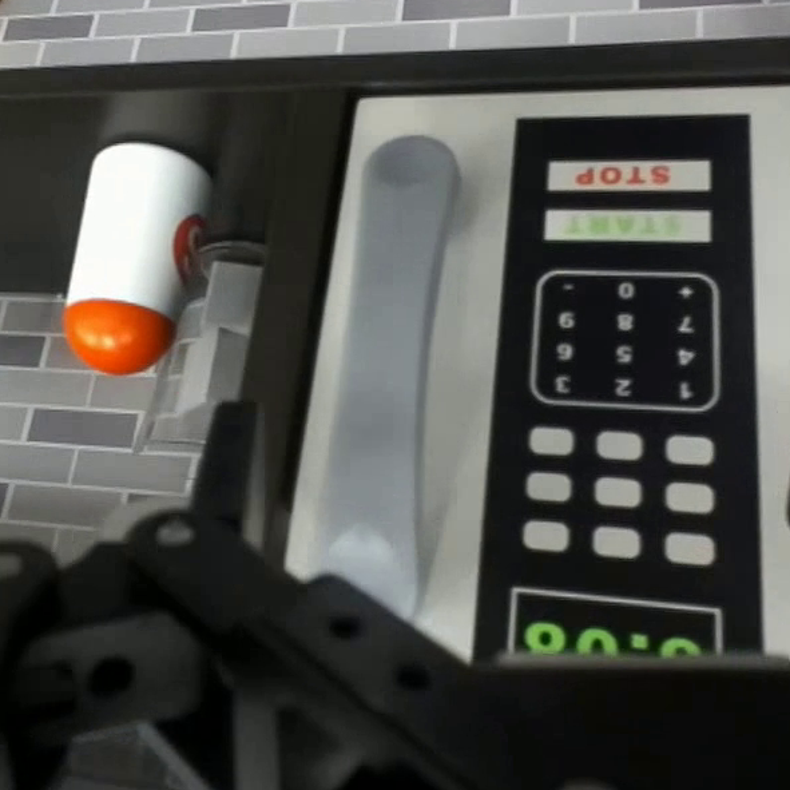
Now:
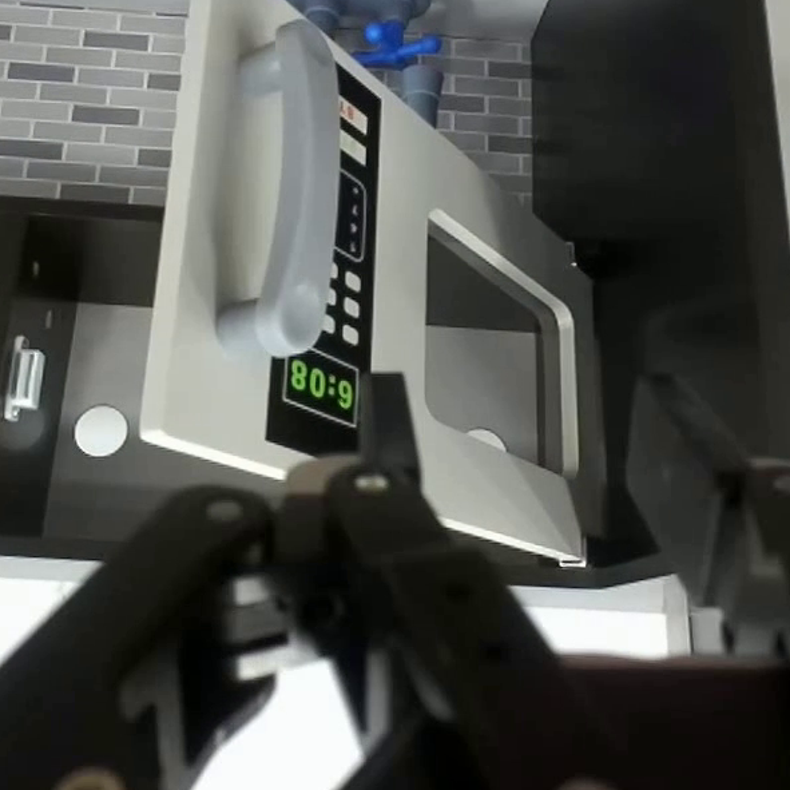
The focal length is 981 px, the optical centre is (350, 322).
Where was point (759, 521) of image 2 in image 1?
on the gripper
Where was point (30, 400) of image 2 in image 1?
hidden
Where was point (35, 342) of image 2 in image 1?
hidden
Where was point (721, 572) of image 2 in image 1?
on the gripper
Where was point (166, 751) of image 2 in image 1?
on the gripper
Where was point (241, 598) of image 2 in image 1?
on the gripper
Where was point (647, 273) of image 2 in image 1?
out of view
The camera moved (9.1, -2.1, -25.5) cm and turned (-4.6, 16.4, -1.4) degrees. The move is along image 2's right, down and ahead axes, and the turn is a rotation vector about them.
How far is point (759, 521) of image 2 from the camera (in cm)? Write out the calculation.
In image 1: it moves with the camera, so can't triangulate
Estimated depth ≈ 11.9 cm
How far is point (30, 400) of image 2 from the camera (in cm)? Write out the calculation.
In image 1: hidden, so can't triangulate
Estimated depth ≈ 49.0 cm
